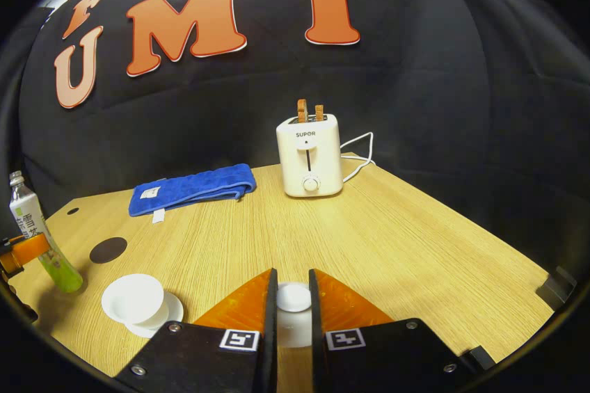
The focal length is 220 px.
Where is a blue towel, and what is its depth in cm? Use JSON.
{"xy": [224, 183], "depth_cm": 53.8}
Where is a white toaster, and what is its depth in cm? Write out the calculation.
Position in the image: (307, 139)
Endpoints: (279, 159), (339, 153)
Apparent span = sqrt((339 - 279)**2 + (159 - 153)**2) = 60 px
Real span ~ 12.1 cm
Distance = focal length * real span / apparent span = 220 * 12.1 / 60 = 44.4 cm
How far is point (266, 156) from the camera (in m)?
0.669
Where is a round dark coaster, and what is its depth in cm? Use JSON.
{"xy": [110, 247], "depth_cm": 31.8}
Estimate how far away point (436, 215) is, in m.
0.313
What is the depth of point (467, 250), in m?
0.213
